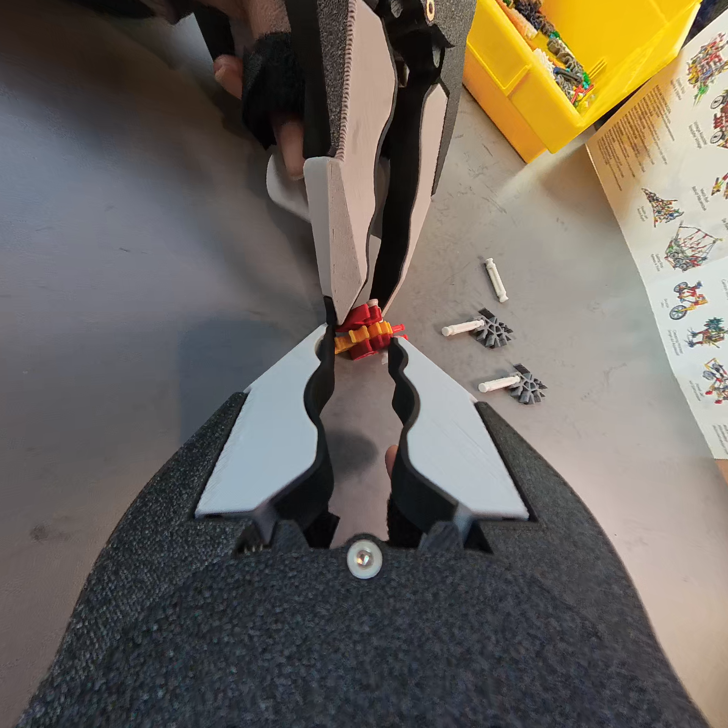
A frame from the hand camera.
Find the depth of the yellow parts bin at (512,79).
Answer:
0.243 m or so.
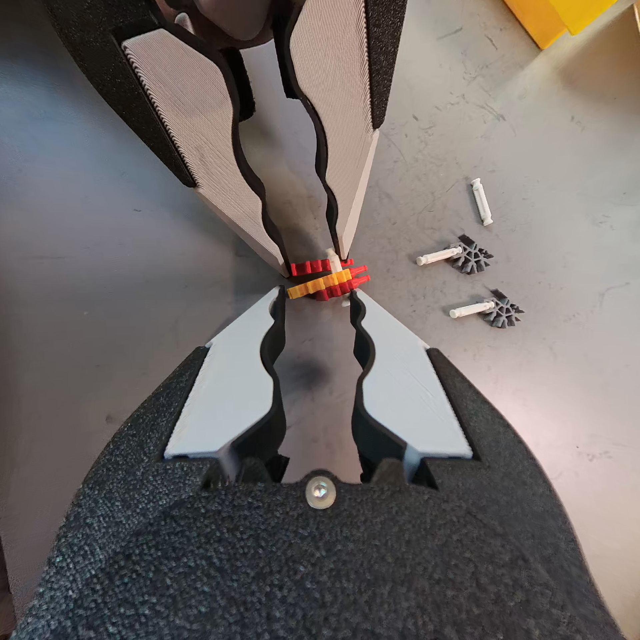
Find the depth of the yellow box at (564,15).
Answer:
0.191 m or so.
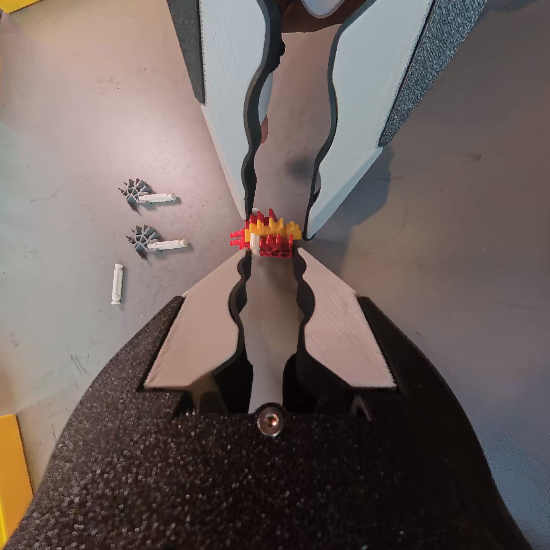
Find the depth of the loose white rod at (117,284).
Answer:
0.191 m or so.
